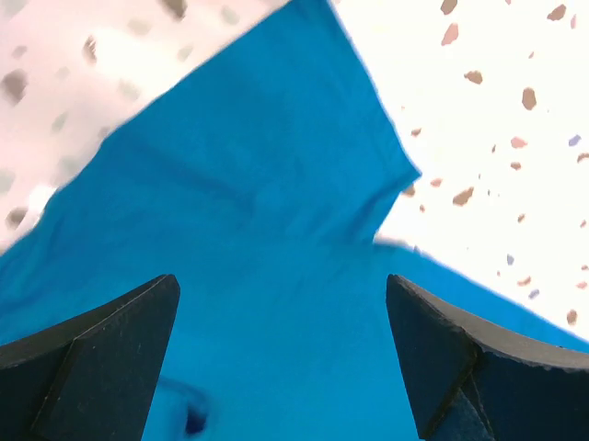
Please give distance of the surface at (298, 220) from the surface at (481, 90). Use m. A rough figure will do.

0.19 m

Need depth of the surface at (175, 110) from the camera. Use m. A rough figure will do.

0.24 m

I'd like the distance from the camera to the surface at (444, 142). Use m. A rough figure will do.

0.30 m

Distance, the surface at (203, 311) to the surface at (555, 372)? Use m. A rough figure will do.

0.26 m

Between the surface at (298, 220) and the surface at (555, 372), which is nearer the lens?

The surface at (555, 372)

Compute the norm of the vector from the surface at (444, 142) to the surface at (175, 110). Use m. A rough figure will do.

0.21 m

